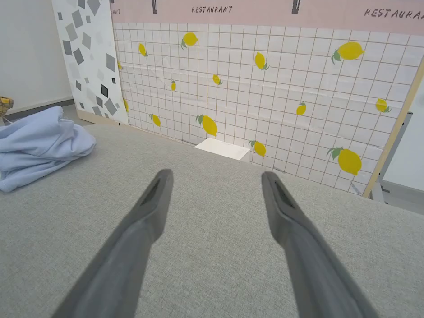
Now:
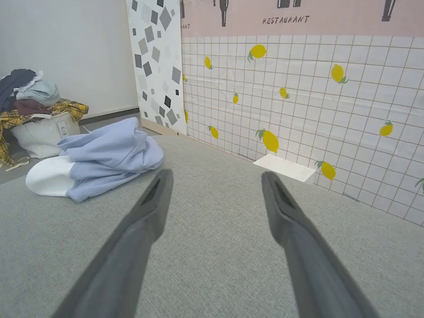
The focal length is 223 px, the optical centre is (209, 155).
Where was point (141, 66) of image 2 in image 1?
[71, 53]
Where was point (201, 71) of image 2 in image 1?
[136, 58]
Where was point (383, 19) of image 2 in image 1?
[292, 11]
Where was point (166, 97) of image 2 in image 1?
[102, 86]
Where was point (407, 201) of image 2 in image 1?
[321, 168]
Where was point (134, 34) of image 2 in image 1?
[60, 19]
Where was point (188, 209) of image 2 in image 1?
[120, 186]
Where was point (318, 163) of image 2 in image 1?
[251, 142]
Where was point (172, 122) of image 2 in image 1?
[111, 113]
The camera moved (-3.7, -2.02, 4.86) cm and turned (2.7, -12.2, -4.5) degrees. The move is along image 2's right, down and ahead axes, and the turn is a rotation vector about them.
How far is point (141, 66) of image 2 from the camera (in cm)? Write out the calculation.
In image 1: (71, 53)
Lens distortion: small
Without the rotation = (71, 53) rotated by (-2.7, 12.2, 4.5) degrees = (138, 67)
Shift in x = 138 - 141 = -3 px, too small to triangulate
Depth by eye ≈ 145.2 cm
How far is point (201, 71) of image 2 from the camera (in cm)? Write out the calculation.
In image 1: (136, 58)
Lens distortion: small
Without the rotation = (136, 58) rotated by (-2.7, 12.2, 4.5) degrees = (194, 71)
Shift in x = 194 - 201 = -7 px, too small to triangulate
Depth by eye ≈ 111.5 cm
